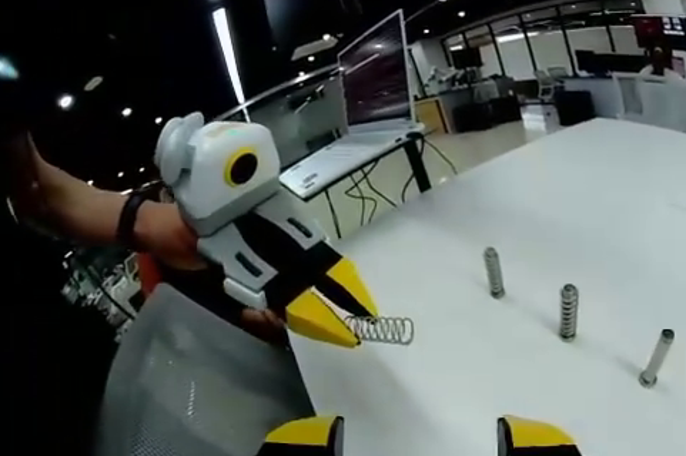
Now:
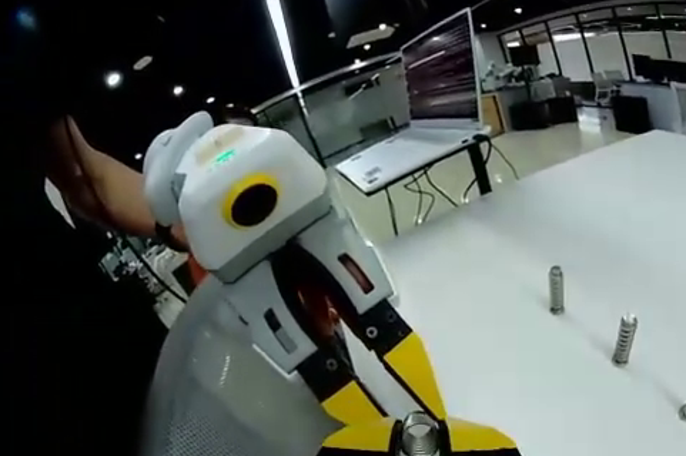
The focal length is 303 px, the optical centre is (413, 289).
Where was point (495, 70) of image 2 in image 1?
[438, 74]
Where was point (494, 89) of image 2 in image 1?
[437, 93]
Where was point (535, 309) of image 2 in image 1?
[476, 294]
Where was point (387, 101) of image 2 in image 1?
[332, 113]
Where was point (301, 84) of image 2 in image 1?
[246, 100]
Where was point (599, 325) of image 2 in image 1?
[542, 303]
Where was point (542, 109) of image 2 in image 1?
[486, 109]
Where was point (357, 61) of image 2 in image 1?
[301, 74]
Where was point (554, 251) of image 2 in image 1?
[491, 237]
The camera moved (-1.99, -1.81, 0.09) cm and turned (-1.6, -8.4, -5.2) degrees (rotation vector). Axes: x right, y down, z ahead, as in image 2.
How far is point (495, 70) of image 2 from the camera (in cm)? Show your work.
In image 1: (438, 74)
Lens distortion: too large to triangulate
Depth by eye ≈ 419.1 cm
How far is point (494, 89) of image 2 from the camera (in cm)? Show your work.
In image 1: (437, 93)
Lens distortion: too large to triangulate
Depth by eye ≈ 427.1 cm
